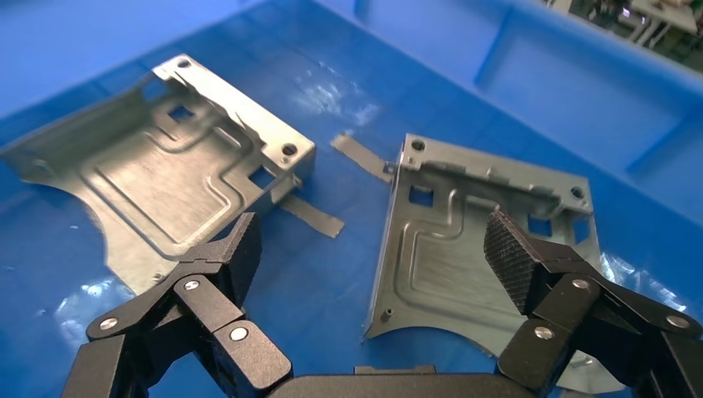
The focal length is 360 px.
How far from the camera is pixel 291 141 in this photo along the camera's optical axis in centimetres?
20.1

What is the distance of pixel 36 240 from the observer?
186 mm

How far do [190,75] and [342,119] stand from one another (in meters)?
0.099

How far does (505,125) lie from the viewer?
0.264 metres

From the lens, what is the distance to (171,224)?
195 millimetres

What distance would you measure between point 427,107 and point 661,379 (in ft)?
0.705

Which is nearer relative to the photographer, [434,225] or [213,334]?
[213,334]

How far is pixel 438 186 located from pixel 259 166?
110 millimetres

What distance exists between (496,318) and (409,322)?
4.9cm

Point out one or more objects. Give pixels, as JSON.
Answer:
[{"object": "tray", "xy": [580, 99]}]

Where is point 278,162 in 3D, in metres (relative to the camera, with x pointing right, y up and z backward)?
(-0.041, 0.022, -0.196)

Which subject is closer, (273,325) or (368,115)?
(273,325)

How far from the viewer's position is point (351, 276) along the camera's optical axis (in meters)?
0.204

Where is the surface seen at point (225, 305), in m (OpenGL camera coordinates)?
(-0.032, -0.026, -0.090)

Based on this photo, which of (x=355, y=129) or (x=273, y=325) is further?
(x=355, y=129)

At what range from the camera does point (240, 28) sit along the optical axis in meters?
0.273

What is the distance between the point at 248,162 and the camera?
21.9cm

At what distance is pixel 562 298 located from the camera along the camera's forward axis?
0.090m
